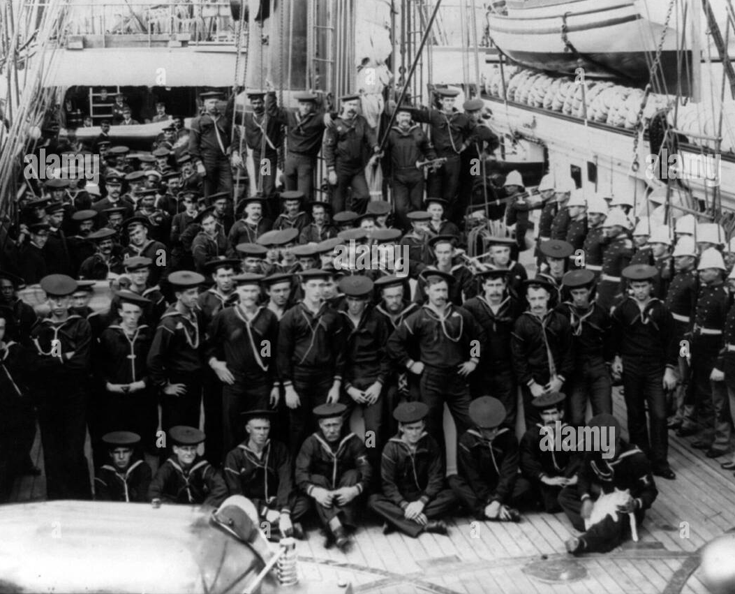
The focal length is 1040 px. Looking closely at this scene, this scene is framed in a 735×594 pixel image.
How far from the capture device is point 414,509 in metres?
6.75

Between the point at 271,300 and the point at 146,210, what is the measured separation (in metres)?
2.19

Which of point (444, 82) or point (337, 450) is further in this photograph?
point (444, 82)

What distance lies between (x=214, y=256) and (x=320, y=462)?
214cm

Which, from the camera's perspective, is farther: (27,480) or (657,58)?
(657,58)

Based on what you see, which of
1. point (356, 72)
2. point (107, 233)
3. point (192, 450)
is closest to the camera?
point (192, 450)

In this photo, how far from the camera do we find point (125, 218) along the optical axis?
8.62 metres

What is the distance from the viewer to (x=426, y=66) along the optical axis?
32.6 ft

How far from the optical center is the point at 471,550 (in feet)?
22.1

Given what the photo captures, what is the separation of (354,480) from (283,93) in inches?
173

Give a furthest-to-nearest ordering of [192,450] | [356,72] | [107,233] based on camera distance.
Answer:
[356,72]
[107,233]
[192,450]

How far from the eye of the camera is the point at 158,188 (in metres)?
9.24

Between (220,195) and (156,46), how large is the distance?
77.8 inches

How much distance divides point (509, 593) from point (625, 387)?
5.98ft

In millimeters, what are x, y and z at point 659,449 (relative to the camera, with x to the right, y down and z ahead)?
(2111, 1106, 7495)

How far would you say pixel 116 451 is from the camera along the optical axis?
6.73 m

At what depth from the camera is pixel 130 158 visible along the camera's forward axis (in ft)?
32.1

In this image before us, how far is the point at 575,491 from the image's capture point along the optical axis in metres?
6.88

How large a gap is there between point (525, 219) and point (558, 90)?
1.36m

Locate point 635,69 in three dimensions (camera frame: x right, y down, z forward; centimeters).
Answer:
(247, -209, 951)

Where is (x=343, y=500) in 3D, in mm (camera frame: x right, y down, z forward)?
(-157, 1311, 6677)

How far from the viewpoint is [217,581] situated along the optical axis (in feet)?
20.6
